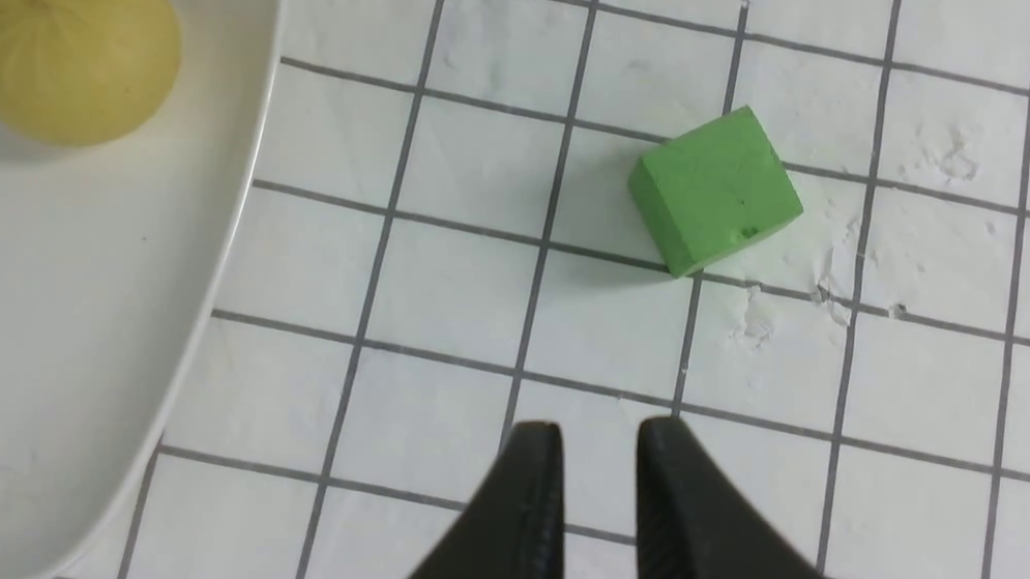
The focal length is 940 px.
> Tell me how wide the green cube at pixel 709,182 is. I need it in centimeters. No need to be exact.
About 4 centimeters.
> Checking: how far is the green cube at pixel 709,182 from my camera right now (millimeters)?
It's 255 millimeters away.
